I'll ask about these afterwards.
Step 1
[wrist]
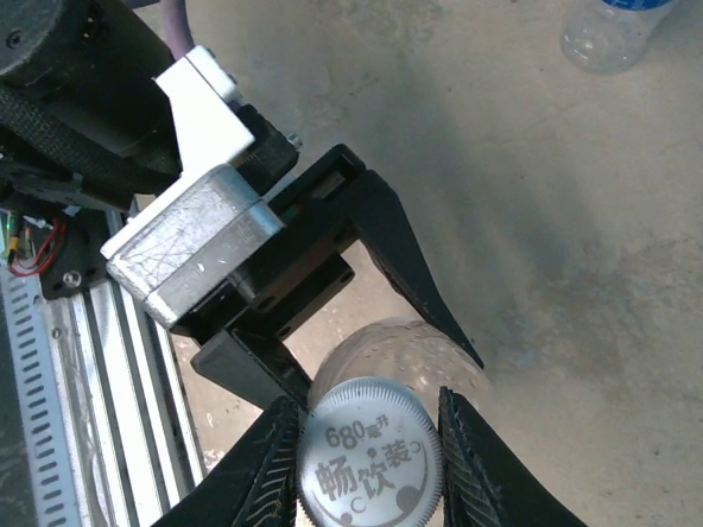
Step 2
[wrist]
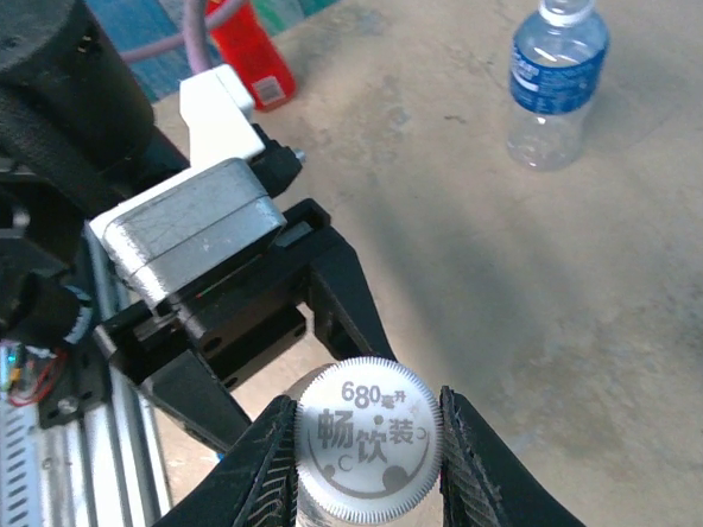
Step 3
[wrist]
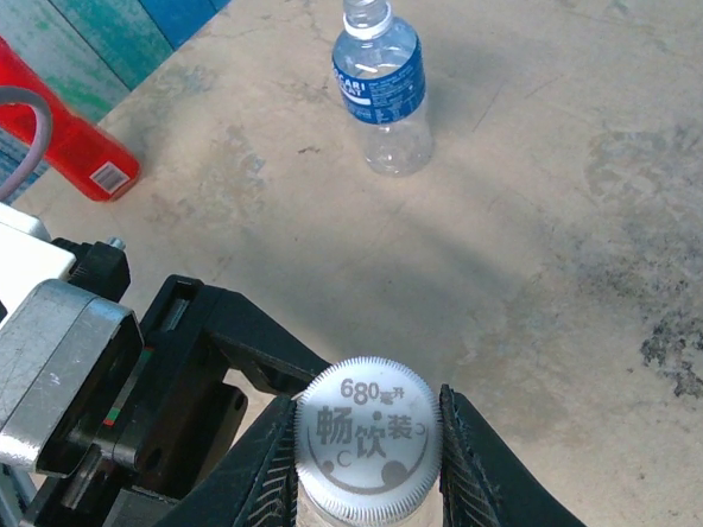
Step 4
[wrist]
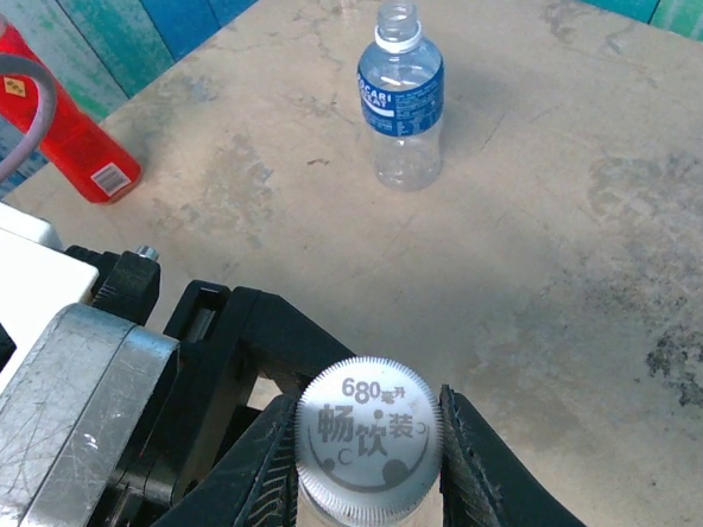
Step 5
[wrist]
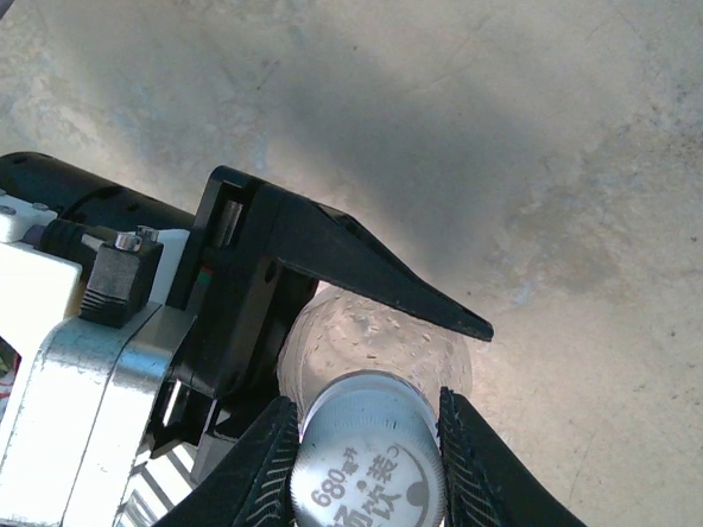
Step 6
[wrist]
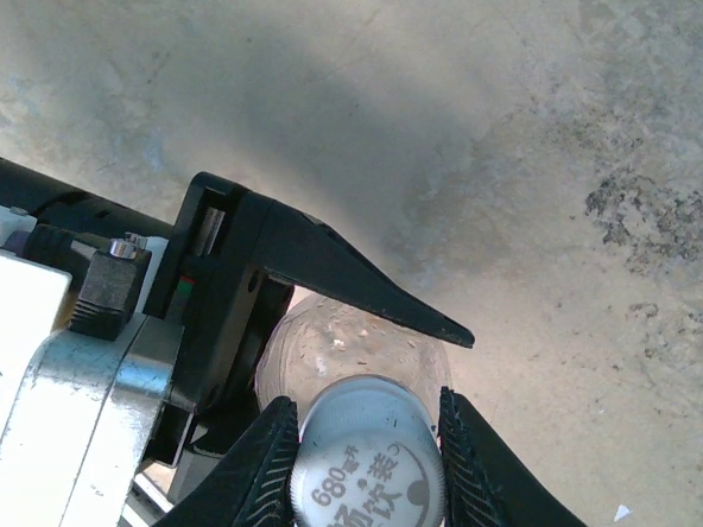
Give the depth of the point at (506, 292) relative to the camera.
about 341 millimeters
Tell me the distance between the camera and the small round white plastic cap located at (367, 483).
about 83 millimeters
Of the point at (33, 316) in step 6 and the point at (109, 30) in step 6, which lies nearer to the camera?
the point at (33, 316) in step 6
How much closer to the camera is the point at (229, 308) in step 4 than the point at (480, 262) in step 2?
226 millimeters
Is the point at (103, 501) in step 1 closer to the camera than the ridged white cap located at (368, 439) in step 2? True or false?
false
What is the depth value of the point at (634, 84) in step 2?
about 417 millimeters
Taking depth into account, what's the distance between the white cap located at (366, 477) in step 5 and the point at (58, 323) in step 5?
about 65 millimeters
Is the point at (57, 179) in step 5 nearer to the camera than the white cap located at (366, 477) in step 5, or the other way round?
the white cap located at (366, 477) in step 5
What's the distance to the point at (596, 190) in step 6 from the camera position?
about 336 millimeters
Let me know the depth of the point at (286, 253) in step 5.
about 143 millimeters
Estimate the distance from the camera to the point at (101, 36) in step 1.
about 153 millimeters
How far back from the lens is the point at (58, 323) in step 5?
about 90 millimeters
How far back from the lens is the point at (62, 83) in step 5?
about 410 millimeters
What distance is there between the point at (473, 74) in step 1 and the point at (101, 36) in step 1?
about 302 millimeters
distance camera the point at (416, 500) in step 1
about 88 millimeters
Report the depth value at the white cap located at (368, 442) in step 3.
about 86 millimeters
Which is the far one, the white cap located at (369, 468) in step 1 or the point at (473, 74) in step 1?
the point at (473, 74) in step 1
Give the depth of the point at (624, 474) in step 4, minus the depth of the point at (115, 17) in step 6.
-63 millimeters
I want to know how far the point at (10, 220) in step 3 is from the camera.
about 130 millimeters
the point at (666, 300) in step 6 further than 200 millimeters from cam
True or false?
true
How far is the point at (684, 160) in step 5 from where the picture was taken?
about 305 millimeters
